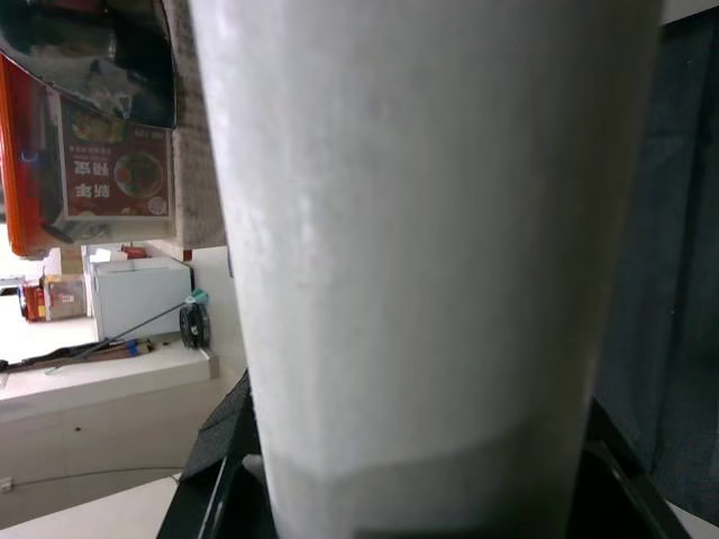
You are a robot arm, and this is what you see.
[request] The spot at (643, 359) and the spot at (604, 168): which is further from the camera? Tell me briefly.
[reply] That's the spot at (643, 359).
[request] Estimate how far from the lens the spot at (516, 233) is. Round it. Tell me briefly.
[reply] Somewhere near 5 cm.
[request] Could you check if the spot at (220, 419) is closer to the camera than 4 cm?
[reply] no
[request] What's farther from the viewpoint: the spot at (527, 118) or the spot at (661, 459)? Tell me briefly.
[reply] The spot at (661, 459), I'd say.
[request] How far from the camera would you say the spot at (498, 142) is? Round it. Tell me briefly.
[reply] Estimated at 4 cm.
